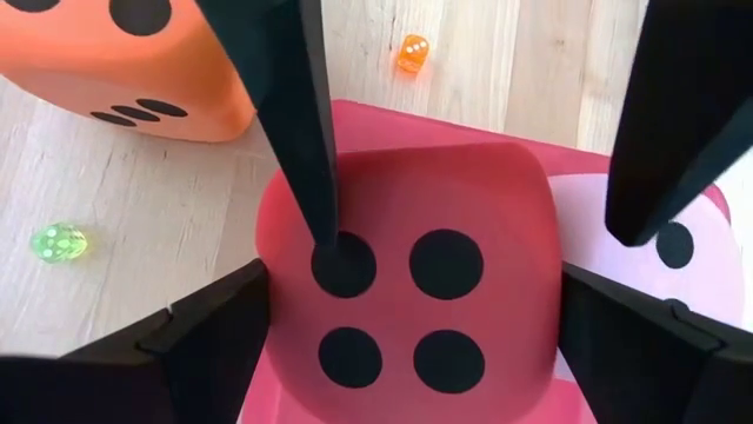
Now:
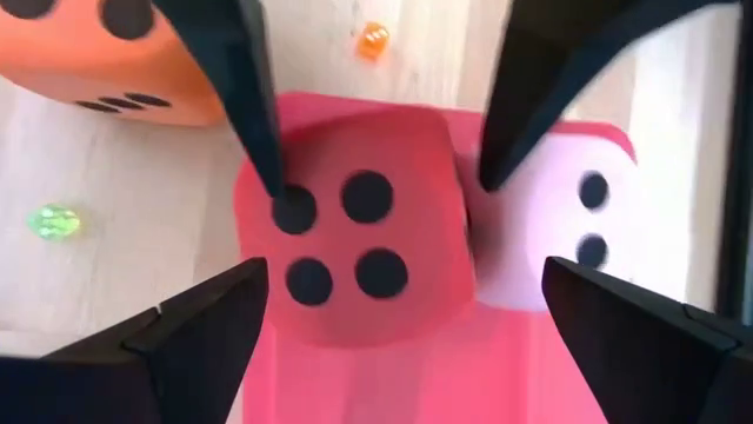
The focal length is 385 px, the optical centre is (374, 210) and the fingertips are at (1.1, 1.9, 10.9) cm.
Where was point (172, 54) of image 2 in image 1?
[190, 54]
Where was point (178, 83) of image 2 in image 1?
[196, 87]
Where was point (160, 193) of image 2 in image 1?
[176, 215]
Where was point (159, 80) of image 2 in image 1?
[175, 84]
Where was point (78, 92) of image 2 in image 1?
[87, 98]
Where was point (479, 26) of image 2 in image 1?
[529, 37]
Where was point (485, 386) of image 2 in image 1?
out of view
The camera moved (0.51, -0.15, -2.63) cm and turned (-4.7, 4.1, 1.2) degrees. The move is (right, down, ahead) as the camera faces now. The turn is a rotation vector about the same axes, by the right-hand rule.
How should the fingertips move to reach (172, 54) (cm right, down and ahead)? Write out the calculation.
Match in image 1: (190, 54)
Lens distortion: small
Without the rotation = (190, 54) rotated by (4.7, -4.1, -1.2) degrees = (143, 13)
Shift in y = 13 - 54 = -41 px
Pixels from centre = 13 - 210 = -197 px
Depth = (focal length * move down - pixels from centre * move ahead) / shift = (385 * (-0.15) - (-197) * (-2.63)) / (-41) = (-57.75 - 518.11) / (-41) = -575.86 / (-41) = 14.0 cm
Right of the camera = (x - centre x) * depth / focal length = (172 - 374) * 14.0 / 385 = -7.3 cm
Down from the camera = (y - centre y) * depth / focal length = (54 - 210) * 14.0 / 385 = -5.7 cm
Offset = (right, down, depth) - fingertips = (-7.3, -5.7, 14.0) - (1.1, 1.9, 10.9) = (-8.4, -7.6, 3.1) cm
Is that point where the fingertips would close? no
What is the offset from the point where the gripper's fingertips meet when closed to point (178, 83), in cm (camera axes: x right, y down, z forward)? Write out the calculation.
Match in image 1: (196, 87)
Lens distortion: small
Without the rotation = (196, 87) rotated by (4.7, -4.1, -1.2) degrees = (152, 50)
Shift in y = 50 - 83 = -33 px
Pixels from centre = 50 - 210 = -160 px
Depth = (focal length * move down - pixels from centre * move ahead) / shift = (385 * (-0.15) - (-160) * (-2.63)) / (-33) = (-57.75 - 420.8) / (-33) = -478.55 / (-33) = 14.5 cm
Right of the camera = (x - centre x) * depth / focal length = (178 - 374) * 14.5 / 385 = -7.4 cm
Down from the camera = (y - centre y) * depth / focal length = (83 - 210) * 14.5 / 385 = -4.8 cm
Offset = (right, down, depth) - fingertips = (-7.4, -4.8, 14.5) - (1.1, 1.9, 10.9) = (-8.5, -6.7, 3.6) cm
Is that point where the fingertips would close? no
